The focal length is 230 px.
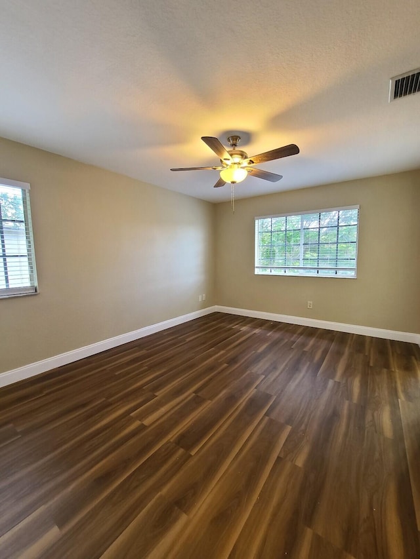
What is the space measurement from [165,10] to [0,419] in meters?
2.95

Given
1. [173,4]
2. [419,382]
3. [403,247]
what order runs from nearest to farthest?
[173,4] < [419,382] < [403,247]

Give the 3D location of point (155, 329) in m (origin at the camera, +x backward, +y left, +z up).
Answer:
(-4.00, 0.93, -0.86)

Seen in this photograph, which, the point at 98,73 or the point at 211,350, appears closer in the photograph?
the point at 98,73

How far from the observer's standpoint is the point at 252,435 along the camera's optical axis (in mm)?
1700

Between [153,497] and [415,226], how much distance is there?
422 centimetres

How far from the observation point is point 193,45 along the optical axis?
51.6 inches

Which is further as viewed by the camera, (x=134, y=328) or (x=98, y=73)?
(x=134, y=328)

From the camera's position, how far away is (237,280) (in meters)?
5.00

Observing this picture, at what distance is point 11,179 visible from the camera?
7.77 ft

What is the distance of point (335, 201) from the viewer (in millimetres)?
3822

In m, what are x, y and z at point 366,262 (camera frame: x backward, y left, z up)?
(-3.63, -2.43, 0.26)

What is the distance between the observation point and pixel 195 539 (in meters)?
1.07

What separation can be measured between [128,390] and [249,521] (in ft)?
4.94

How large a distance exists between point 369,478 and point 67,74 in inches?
123

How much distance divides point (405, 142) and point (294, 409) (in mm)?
2887

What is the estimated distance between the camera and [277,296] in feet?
14.8

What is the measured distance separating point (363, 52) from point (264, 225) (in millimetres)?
3286

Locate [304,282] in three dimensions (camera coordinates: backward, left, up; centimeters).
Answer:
(-420, -171, -5)

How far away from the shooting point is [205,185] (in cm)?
382

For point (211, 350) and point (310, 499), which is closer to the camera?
point (310, 499)

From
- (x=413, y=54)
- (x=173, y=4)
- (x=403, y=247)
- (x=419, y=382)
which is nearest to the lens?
(x=173, y=4)

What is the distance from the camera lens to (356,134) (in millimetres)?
2258
